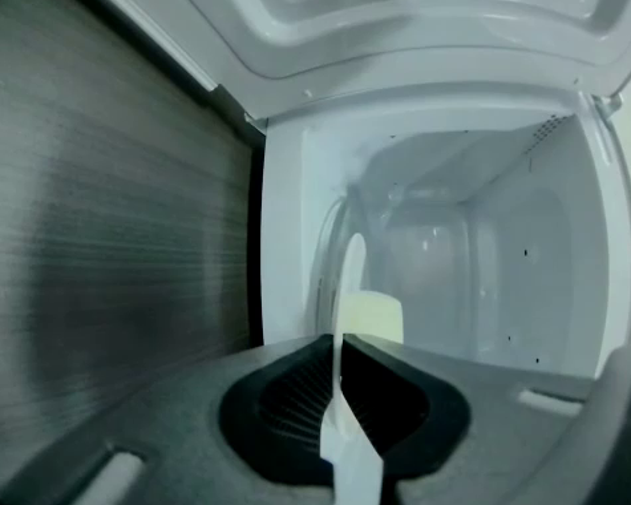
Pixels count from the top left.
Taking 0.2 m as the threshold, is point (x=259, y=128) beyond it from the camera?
no

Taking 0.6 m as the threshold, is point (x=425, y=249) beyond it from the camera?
no

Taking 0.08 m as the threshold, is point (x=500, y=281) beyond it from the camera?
yes

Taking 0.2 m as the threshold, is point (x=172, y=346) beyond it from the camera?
no

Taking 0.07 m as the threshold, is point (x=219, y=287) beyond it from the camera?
yes

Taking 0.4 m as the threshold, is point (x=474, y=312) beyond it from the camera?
no

